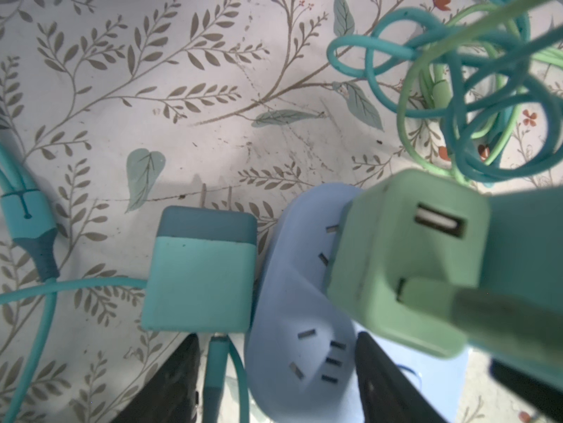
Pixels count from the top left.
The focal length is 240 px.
What is the lateral distance, with direction, from the gripper tips to the loose teal charger near (201, 270)? Measure in mm.
left by 28

Should the gripper go up or down in the onboard camera view so it's aimed squarely at the loose teal charger near (201, 270)?
up

From this vantage point, how far off is the loose teal charger near (201, 270)? Measure in mm. Digits only.
93

